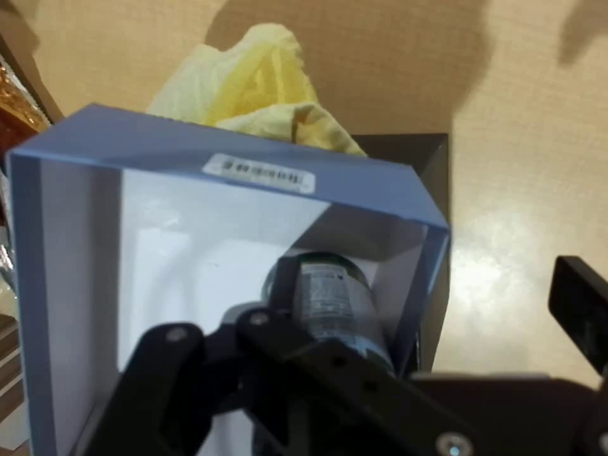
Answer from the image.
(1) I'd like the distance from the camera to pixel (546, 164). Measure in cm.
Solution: 26.6 centimeters
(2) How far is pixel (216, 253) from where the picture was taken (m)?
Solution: 0.198 meters
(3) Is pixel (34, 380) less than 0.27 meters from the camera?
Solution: Yep
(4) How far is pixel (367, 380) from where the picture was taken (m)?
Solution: 0.086 meters
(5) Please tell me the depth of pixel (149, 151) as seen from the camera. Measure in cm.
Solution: 14.1 centimeters
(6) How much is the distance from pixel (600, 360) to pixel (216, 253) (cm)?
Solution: 14.3 centimeters
